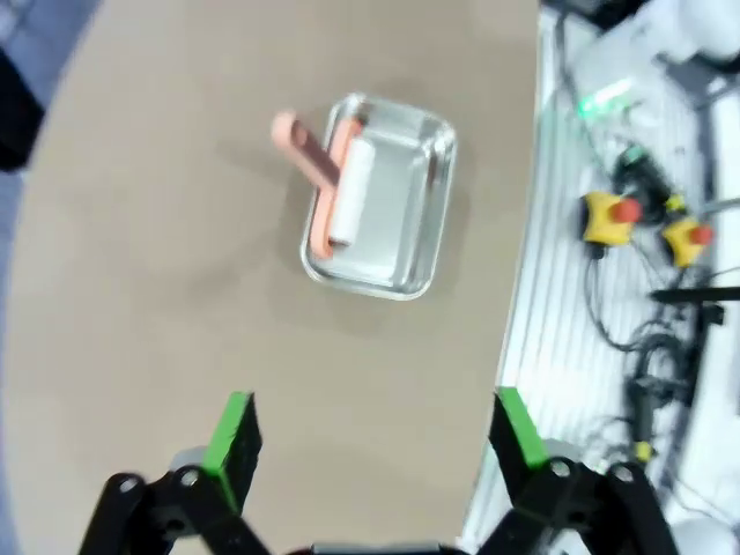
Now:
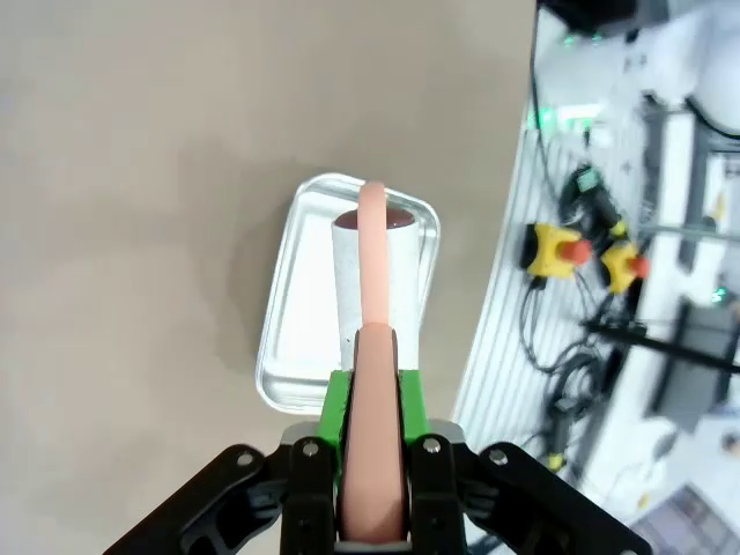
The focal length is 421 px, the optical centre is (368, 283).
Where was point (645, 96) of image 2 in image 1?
[659, 58]
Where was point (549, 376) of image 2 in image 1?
[625, 353]
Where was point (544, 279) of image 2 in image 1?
[601, 247]
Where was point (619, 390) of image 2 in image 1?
[703, 377]
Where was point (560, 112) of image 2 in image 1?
[596, 96]
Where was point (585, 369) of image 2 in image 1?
[664, 347]
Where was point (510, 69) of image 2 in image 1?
[521, 44]
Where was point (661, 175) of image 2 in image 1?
[717, 157]
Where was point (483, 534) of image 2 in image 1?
hidden
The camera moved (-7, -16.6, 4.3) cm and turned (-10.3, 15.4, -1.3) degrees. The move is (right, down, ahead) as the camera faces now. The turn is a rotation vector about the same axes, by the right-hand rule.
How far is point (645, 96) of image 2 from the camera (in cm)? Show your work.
In image 1: (659, 58)
Lens distortion: too large to triangulate
Depth ≈ 48.0 cm
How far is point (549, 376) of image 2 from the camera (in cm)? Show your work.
In image 1: (625, 353)
Lens distortion: too large to triangulate
Depth ≈ 73.9 cm
